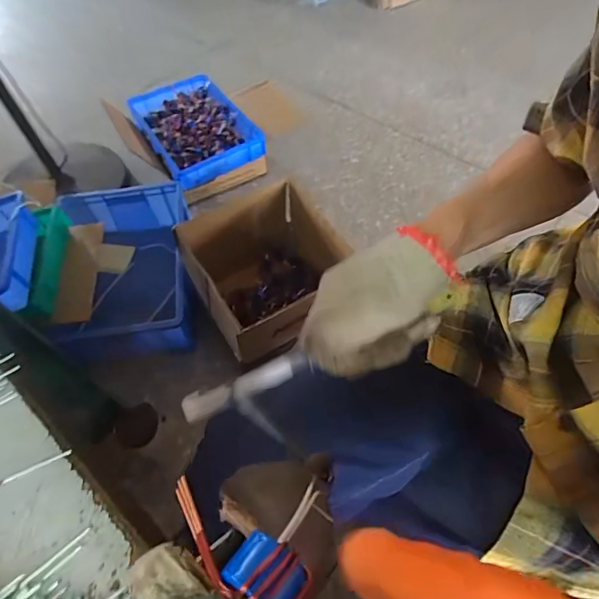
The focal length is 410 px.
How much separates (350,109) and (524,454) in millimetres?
1497

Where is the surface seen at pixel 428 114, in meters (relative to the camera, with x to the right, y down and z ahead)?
(0.505, -0.726, 1.594)

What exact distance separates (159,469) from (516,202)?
2.852 ft

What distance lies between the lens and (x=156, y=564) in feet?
0.498

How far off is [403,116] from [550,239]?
126.2cm

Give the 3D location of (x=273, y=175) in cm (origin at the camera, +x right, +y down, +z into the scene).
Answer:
(-9.0, -42.9, 141.4)

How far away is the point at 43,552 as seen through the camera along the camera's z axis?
0.232 metres

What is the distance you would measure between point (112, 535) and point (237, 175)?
120.4cm

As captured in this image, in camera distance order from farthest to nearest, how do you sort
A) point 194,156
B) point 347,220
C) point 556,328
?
point 347,220 → point 194,156 → point 556,328

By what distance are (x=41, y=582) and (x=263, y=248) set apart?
0.981 metres

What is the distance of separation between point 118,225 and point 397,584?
125.9 centimetres

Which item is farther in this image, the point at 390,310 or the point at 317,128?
the point at 317,128

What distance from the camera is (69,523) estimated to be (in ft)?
0.782

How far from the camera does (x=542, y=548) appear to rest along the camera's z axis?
356mm

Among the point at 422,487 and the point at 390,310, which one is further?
the point at 422,487

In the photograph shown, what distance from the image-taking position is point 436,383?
0.402m

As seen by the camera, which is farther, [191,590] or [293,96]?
[293,96]

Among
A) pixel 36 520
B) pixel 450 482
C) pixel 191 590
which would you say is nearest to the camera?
pixel 191 590

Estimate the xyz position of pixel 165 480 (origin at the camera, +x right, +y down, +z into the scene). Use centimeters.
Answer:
(-29.3, 39.3, 91.4)

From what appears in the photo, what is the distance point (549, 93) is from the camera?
1.644 meters

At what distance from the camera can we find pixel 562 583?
0.371 metres

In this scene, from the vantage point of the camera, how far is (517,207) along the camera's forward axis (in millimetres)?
363

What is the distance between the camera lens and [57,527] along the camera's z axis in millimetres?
237
